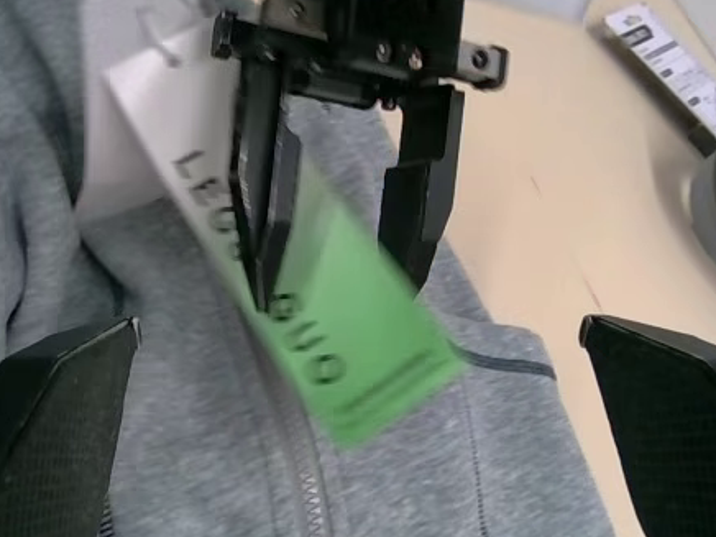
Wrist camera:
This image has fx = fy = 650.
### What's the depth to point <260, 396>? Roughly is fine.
239 mm, roughly.

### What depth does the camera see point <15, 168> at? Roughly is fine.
Estimated at 224 mm.

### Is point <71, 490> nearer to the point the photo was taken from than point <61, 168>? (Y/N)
Y

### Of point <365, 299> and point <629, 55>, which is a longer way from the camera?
Point <629, 55> is deeper.

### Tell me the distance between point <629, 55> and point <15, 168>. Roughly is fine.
Looks like 562 mm.

